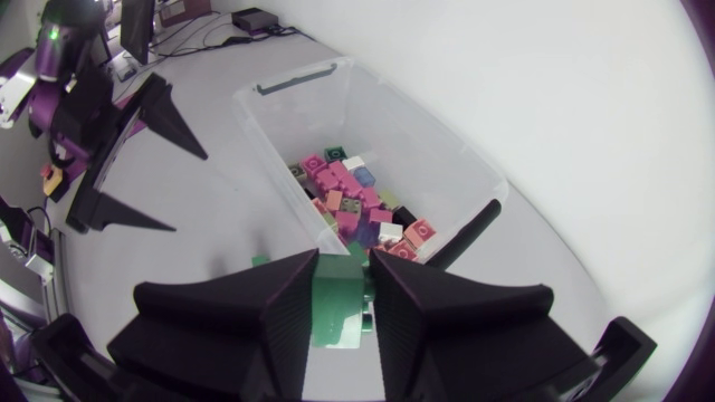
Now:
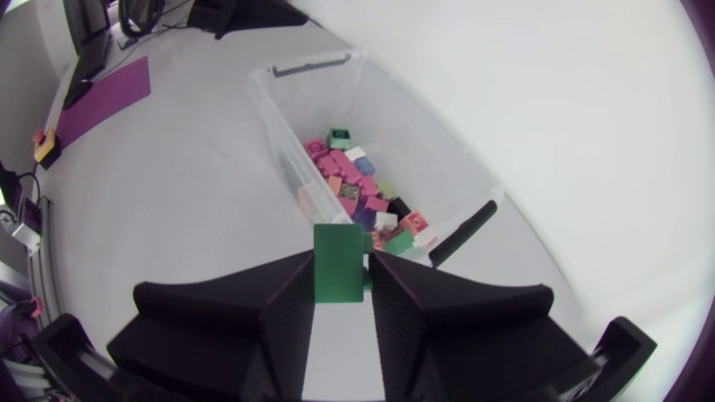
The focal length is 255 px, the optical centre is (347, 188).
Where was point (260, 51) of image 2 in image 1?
[255, 71]
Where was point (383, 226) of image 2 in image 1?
[388, 237]
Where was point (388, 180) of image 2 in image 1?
[390, 189]
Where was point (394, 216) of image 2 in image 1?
[400, 226]
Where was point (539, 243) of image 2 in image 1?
[557, 238]
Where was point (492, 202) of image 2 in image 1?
[495, 201]
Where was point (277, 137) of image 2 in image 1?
[262, 157]
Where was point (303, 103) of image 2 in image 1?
[294, 118]
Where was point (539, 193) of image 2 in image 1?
[552, 185]
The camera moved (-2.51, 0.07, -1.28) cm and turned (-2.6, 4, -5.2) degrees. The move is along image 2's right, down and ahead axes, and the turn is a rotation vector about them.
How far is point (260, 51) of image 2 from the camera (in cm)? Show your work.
Match in image 1: (255, 71)
Lens distortion: too large to triangulate
Estimated depth ≈ 58.9 cm
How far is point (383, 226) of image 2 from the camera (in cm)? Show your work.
Match in image 1: (388, 237)
Lens distortion: small
Corrected for the turn = (388, 237) rotated by (2.6, -4, 5.2) degrees = (366, 227)
Parallax in x = 366 − 383 = -17 px
Pixels from centre = 366 − 347 = 19 px
Depth = (focal length × move right − pixels from centre × move ahead) / parallax = (255 × (-2.51) − 19 × (-1.28)) / (-17) = (-640.05 − (-24.32)) / (-17) = -615.73 / (-17) = 36.2 cm
